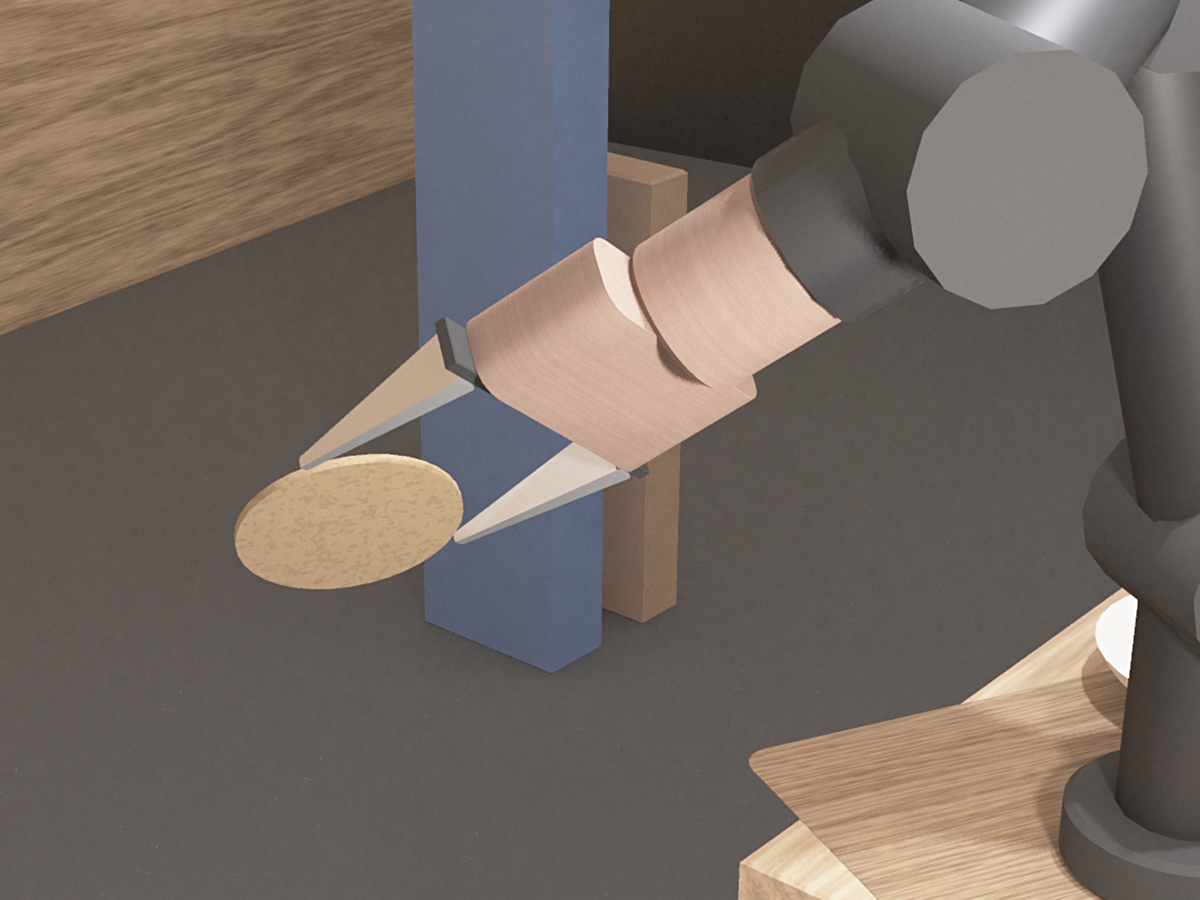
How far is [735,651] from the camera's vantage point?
2.905m

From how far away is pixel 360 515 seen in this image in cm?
94.7

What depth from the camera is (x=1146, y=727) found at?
1.121 metres

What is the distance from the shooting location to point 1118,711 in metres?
1.317

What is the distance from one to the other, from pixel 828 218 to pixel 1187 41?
209mm

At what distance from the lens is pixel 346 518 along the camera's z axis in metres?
0.947

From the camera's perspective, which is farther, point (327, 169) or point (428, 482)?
point (327, 169)

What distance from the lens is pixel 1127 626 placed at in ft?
4.457

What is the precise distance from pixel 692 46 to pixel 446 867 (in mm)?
2866

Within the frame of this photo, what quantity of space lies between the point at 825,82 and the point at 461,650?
211.1cm

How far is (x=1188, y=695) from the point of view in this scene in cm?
109.8

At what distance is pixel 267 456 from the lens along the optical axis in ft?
11.383

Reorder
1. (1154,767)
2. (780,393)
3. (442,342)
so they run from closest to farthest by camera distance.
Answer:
(442,342)
(1154,767)
(780,393)

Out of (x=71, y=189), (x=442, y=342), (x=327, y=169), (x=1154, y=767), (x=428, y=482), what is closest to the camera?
(x=442, y=342)

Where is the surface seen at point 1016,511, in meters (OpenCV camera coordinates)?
(0.610, 0.090, 3.313)

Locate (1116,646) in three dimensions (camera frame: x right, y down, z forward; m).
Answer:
(0.306, 0.116, 1.340)

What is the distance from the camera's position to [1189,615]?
1.052 m

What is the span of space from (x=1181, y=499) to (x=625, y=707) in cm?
175.4

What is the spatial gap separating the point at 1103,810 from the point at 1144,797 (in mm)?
27

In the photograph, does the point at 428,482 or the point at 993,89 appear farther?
the point at 428,482

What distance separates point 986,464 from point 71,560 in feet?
4.510

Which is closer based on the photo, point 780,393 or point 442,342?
point 442,342

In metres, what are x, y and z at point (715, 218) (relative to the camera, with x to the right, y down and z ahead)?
(0.043, -0.087, 0.850)
